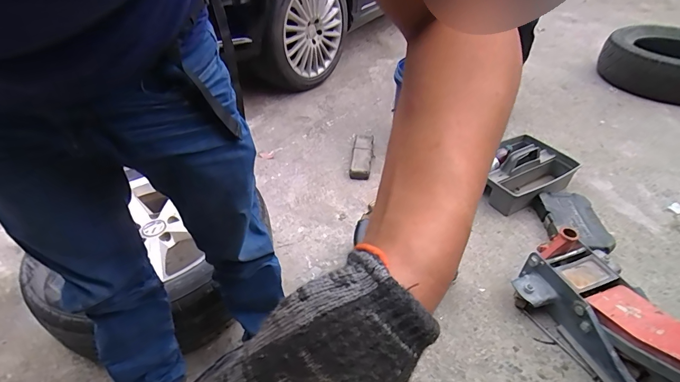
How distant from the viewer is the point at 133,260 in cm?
67.4

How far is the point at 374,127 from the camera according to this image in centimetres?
176.8

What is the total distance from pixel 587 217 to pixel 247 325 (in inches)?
40.95

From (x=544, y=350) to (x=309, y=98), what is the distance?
61.68 inches

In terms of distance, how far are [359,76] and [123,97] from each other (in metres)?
1.880

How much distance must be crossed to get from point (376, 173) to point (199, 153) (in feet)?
3.645

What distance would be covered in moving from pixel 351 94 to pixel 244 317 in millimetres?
1449

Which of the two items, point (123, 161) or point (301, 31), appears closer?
point (123, 161)

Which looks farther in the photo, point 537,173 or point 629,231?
point 537,173

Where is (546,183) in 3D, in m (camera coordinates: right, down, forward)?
(0.701, -0.024, 1.243)

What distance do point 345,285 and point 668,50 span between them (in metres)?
1.166

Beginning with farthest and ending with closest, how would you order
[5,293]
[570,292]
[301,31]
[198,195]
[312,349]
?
[301,31]
[5,293]
[570,292]
[198,195]
[312,349]

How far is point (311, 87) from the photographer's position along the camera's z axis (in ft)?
6.773

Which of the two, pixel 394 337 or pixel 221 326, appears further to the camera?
pixel 221 326

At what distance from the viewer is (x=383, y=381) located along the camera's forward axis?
0.479 feet

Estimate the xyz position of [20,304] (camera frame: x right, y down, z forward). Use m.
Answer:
(-1.034, 0.368, 1.182)

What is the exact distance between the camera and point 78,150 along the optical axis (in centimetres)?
47.0

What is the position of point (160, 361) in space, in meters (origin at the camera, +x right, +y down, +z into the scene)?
(-0.403, 0.381, 0.819)

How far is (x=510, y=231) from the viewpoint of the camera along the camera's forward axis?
1187 mm

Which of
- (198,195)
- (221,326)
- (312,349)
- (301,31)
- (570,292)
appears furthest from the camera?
(301,31)

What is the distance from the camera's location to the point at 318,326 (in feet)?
0.489

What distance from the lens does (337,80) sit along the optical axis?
210.1 cm

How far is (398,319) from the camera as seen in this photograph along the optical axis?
0.151 metres
